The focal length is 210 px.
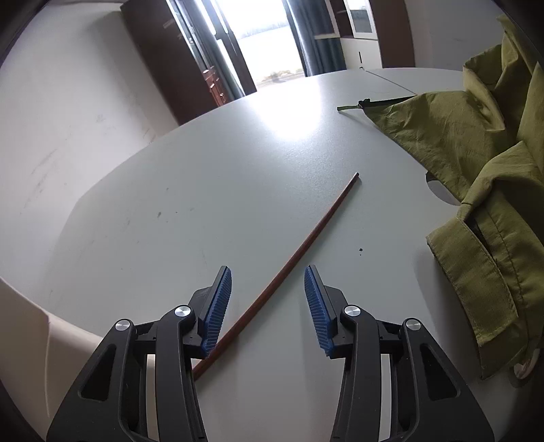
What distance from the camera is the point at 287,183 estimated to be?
0.215 metres

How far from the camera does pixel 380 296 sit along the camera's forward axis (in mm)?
121

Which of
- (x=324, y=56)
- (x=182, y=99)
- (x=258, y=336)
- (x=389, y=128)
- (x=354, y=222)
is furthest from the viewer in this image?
(x=324, y=56)

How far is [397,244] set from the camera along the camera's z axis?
13.8 centimetres

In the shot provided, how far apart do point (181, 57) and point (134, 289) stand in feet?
6.140

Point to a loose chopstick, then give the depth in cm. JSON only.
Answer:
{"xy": [299, 251], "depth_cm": 16.1}

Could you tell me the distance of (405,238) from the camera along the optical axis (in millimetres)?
139

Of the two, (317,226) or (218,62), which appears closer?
(317,226)

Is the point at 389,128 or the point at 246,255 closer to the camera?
the point at 246,255

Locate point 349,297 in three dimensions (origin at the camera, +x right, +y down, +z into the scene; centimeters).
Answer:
(5.3, 5.1, 12.9)

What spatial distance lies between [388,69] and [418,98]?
359 millimetres

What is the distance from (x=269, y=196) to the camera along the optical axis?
0.213m

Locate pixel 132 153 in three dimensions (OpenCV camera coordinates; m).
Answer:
(-0.884, -0.440, 1.064)

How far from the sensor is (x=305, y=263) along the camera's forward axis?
0.156 m

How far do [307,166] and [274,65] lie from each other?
286.0cm

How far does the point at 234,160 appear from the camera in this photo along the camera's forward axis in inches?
10.92

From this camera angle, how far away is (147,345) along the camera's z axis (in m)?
0.063

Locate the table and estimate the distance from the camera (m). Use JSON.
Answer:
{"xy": [203, 190], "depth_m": 0.259}

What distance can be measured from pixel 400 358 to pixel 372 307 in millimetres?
67
